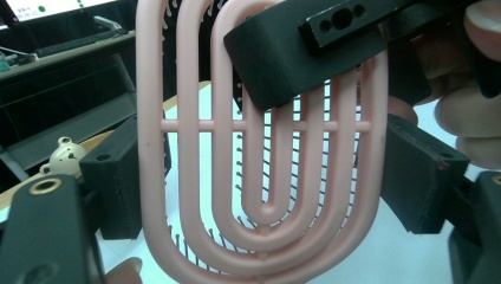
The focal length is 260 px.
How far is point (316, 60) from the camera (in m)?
0.069
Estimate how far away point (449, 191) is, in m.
0.066
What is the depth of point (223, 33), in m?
0.071
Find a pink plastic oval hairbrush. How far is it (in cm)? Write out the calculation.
Pixel: (298, 236)
Edge pixels: (138, 141), (384, 141)
Size in the image = 384 - 138 = 246 px
True size ≈ 7.0 cm
Depth = focal length × true size / size in the image = 260 × 7.0 / 246 = 7.4 cm
